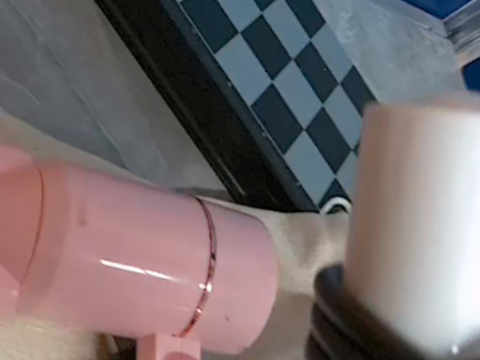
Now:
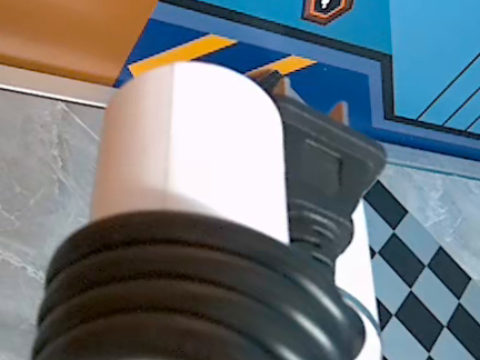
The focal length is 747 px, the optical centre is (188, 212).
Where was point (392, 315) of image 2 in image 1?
[303, 129]
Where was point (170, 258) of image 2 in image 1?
moved
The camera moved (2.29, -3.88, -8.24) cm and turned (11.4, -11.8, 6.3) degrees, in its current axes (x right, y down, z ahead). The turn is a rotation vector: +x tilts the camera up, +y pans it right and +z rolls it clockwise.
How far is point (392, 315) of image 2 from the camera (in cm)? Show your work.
Match in image 1: (303, 129)
Lens distortion: small, but non-square pixels can throw off triangulation
Estimated depth ≈ 54.1 cm
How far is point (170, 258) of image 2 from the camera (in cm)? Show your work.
Match in image 1: it moved, so can't triangulate
Estimated depth ≈ 9.3 cm
